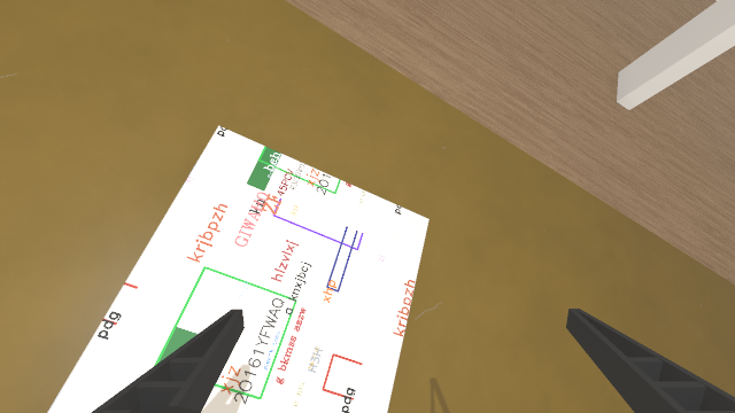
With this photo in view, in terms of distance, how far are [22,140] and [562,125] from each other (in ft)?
7.29

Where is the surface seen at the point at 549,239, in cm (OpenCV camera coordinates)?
(19.6, 3.5, 40.9)

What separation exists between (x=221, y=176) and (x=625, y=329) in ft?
1.39

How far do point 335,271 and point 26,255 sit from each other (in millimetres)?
195

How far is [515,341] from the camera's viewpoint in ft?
1.14

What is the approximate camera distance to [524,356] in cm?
34.4

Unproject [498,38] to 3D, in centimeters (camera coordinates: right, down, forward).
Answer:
(73.4, -93.9, 212.5)

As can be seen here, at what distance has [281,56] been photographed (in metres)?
0.37

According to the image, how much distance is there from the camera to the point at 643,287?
1.425 feet

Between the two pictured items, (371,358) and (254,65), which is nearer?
(371,358)

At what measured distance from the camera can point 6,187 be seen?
0.25 meters

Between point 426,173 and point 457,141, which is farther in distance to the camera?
point 457,141

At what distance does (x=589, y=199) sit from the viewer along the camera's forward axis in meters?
0.46

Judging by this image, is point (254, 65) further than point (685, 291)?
No

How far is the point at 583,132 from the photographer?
2086 millimetres

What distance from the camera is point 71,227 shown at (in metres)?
0.26

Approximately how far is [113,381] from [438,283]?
242 mm
